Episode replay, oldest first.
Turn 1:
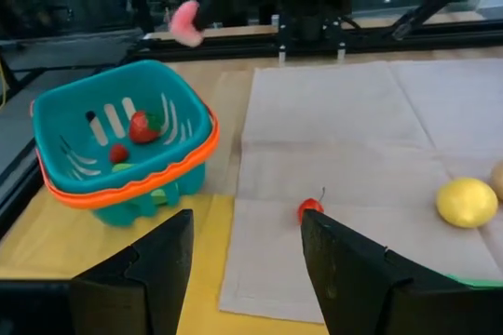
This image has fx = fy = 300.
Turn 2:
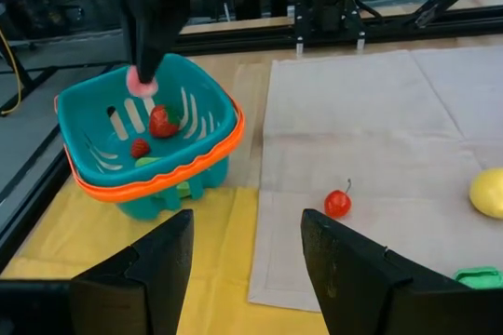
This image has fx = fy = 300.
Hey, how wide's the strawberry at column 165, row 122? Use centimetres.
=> 4.0 centimetres
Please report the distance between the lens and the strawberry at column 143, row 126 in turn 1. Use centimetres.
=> 40.0 centimetres
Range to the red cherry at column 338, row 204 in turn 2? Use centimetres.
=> 28.3 centimetres
